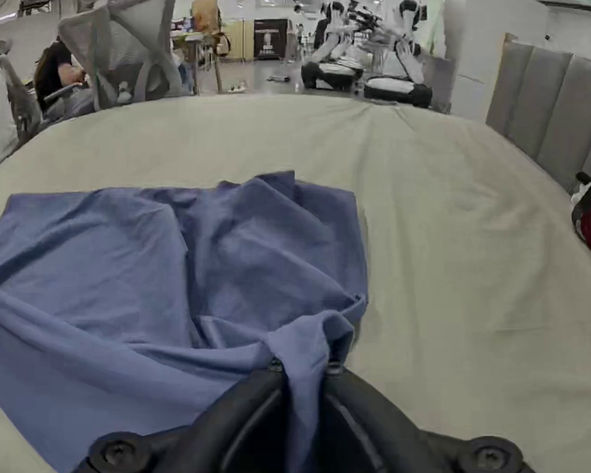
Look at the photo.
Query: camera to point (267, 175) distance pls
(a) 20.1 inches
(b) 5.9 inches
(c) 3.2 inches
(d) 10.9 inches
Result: d
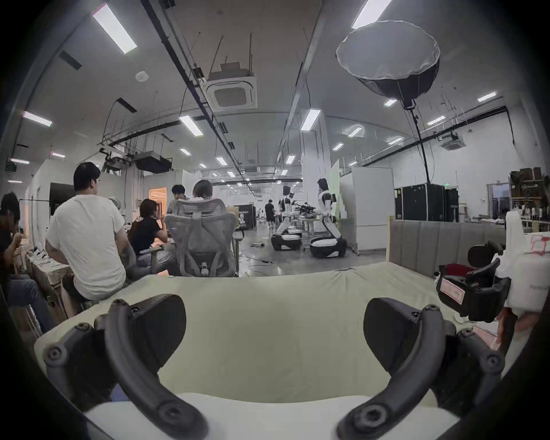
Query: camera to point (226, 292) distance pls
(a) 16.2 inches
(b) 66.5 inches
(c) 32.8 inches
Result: c
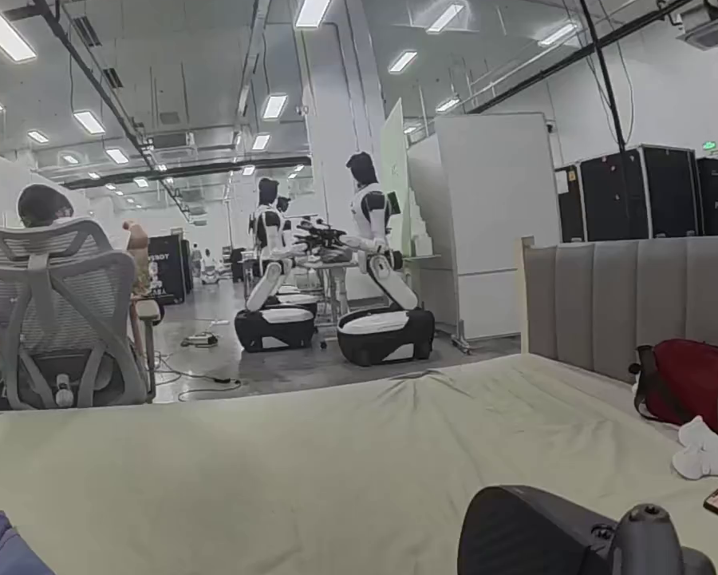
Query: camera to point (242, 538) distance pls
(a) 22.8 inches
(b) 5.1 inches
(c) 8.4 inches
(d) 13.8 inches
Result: a
